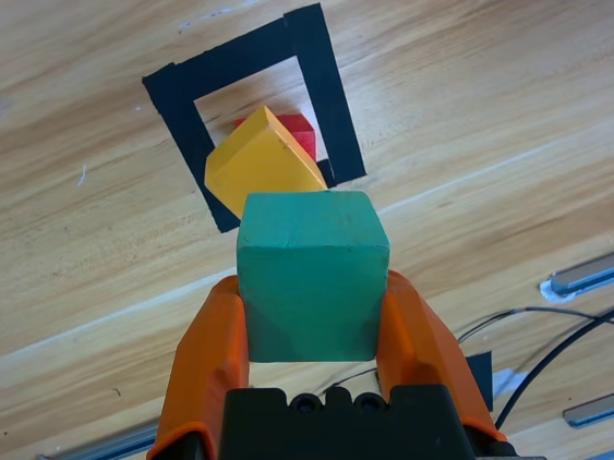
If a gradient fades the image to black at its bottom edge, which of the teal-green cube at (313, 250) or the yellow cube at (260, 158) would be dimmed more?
The teal-green cube

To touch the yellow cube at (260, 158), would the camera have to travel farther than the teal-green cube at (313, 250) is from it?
Yes

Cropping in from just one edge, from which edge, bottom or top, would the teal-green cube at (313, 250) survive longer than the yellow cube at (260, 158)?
Top

